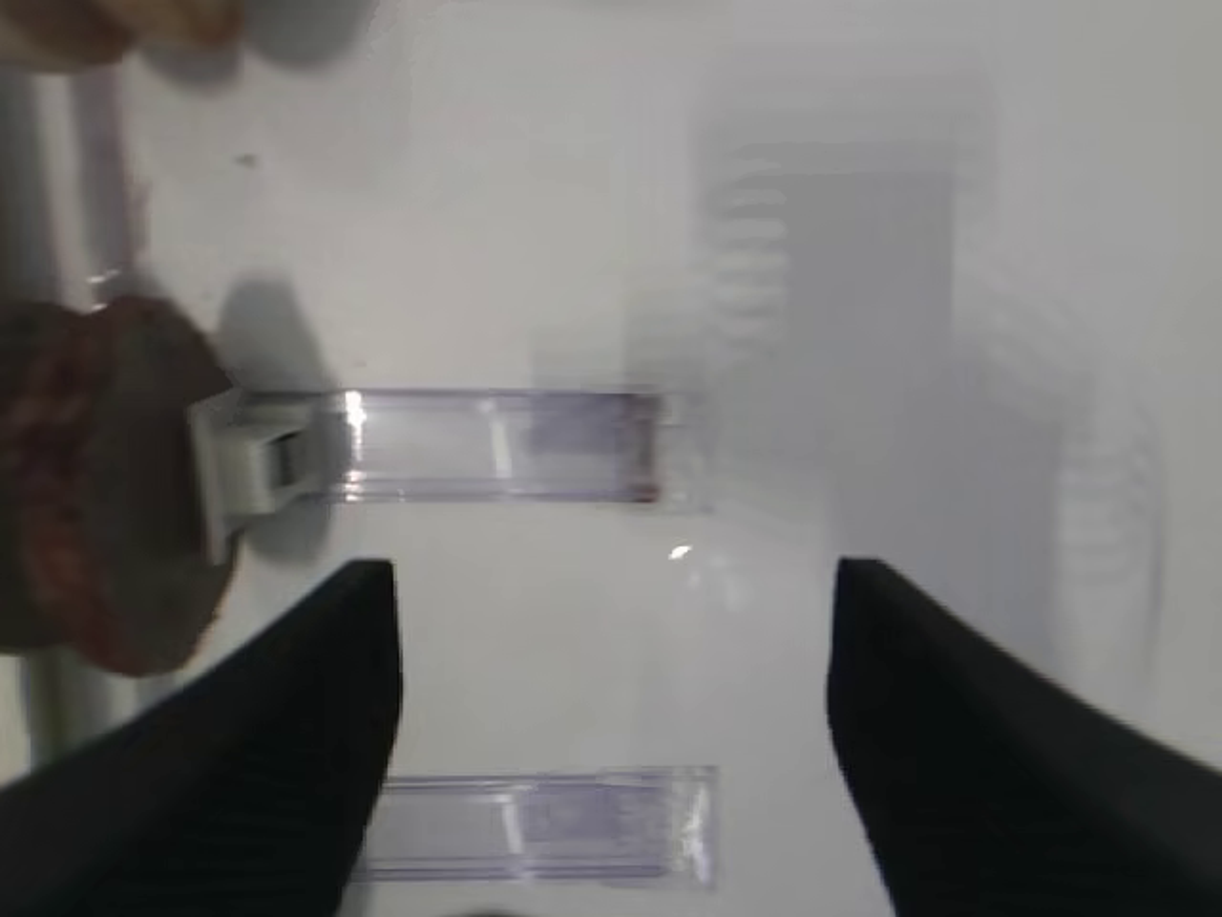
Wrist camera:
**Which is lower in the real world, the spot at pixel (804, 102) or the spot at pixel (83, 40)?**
the spot at pixel (804, 102)

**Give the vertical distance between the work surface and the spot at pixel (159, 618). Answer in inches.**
2.5 inches

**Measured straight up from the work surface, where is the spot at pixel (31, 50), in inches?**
2.4 inches

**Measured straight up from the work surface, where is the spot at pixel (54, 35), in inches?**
2.4 inches

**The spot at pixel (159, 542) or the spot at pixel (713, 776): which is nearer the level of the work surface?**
the spot at pixel (713, 776)

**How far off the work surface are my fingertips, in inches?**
6.3 inches

